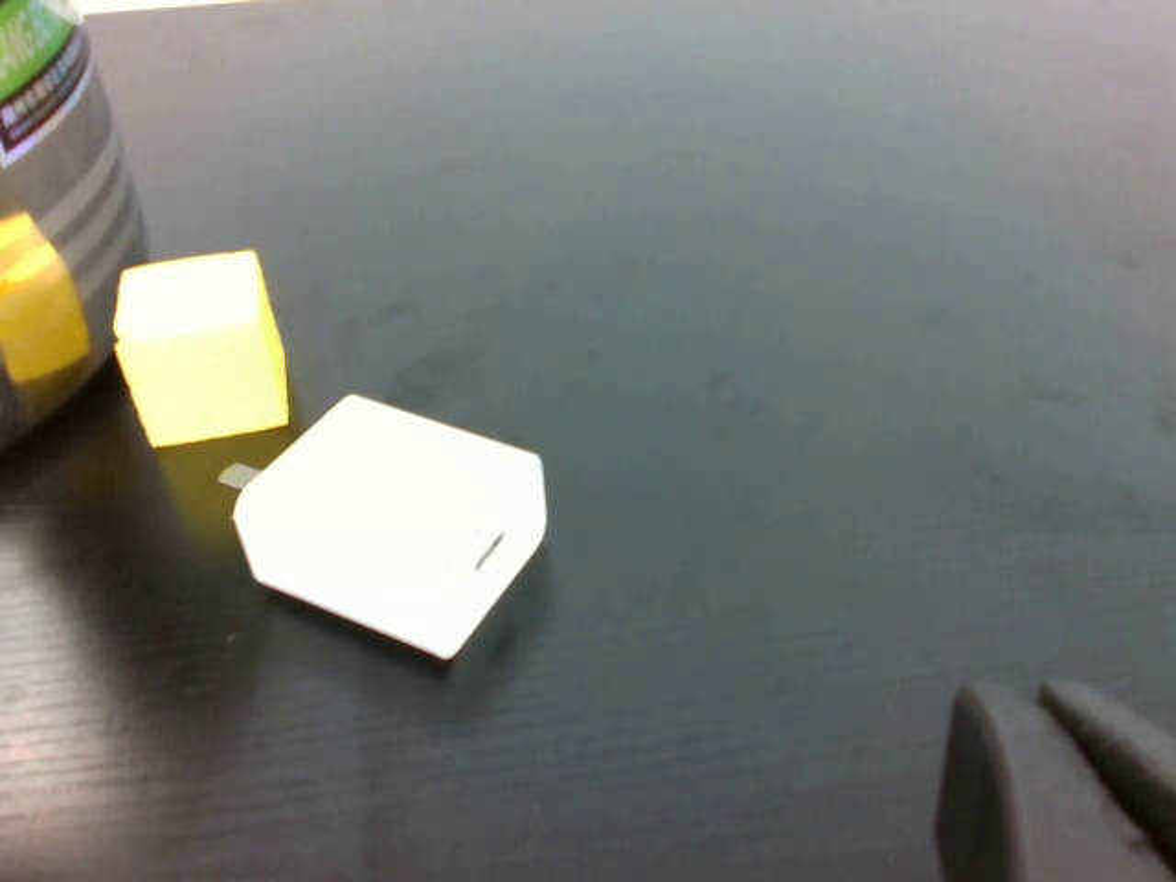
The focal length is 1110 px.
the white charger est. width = 56 mm
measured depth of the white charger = 220 mm
